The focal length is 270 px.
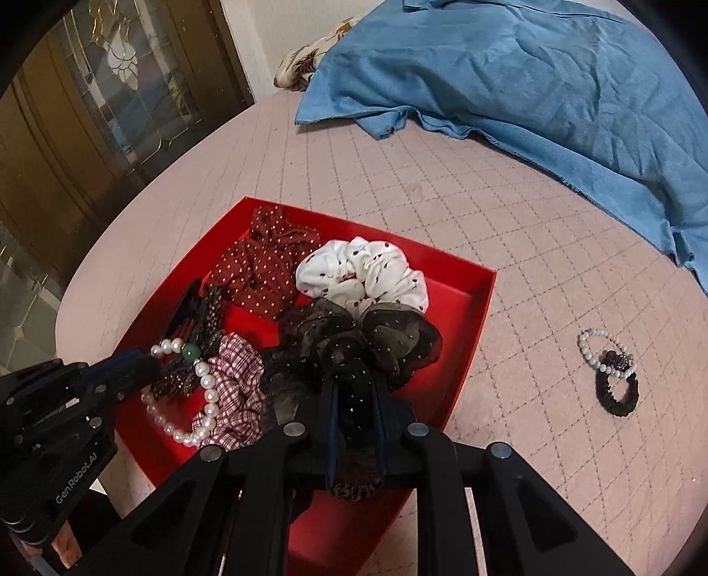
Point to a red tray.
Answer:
(469, 319)

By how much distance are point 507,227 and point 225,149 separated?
18.99 inches

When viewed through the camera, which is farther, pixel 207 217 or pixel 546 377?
pixel 207 217

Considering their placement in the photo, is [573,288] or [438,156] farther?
[438,156]

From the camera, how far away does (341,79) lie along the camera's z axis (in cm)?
36.3

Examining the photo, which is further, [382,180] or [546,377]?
[382,180]

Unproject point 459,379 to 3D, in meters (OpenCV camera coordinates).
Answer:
(0.059, 0.040, 0.134)

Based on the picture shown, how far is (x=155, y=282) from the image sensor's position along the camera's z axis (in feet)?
0.81

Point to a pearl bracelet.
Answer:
(208, 390)

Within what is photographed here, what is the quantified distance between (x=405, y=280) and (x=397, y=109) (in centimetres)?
33.7

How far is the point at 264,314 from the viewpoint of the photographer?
18.6 cm

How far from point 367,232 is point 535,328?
14.9 centimetres

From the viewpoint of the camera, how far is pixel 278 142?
1.242ft

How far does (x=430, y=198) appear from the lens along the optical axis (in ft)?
0.84

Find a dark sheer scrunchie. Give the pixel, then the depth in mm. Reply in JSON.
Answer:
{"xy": [376, 341], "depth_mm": 124}

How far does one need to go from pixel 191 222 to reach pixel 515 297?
366mm

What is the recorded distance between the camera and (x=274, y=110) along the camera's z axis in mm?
471

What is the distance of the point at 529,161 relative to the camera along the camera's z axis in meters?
0.28

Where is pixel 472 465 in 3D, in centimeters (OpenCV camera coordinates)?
(3.6, 4.6, 6.3)

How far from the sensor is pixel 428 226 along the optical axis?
0.774 feet

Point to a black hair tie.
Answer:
(617,395)
